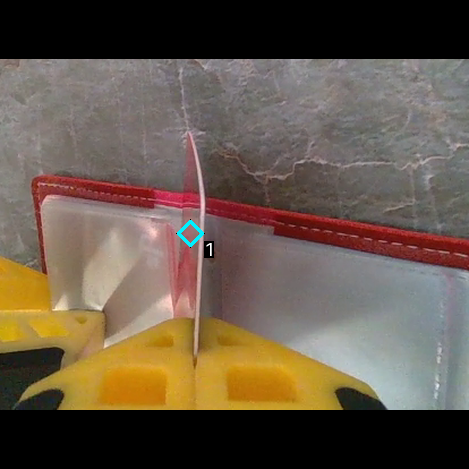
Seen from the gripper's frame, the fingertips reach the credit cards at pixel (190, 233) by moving 0.002m left, 0.003m up and 0.036m forward.
